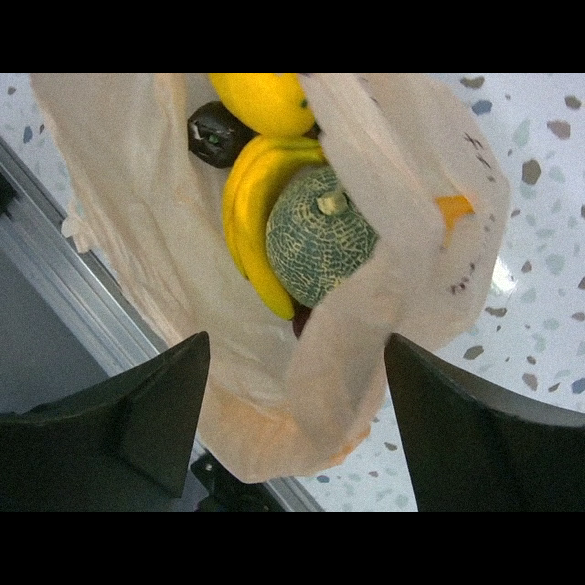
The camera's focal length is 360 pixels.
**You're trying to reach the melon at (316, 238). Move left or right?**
Right

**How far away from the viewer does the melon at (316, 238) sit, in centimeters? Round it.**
Approximately 25 centimetres

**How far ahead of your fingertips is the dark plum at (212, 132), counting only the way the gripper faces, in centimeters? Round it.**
Approximately 22 centimetres

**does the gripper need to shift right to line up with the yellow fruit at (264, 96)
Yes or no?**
No

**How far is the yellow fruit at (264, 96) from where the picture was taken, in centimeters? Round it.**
Approximately 26 centimetres

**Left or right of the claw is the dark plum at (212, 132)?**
Left

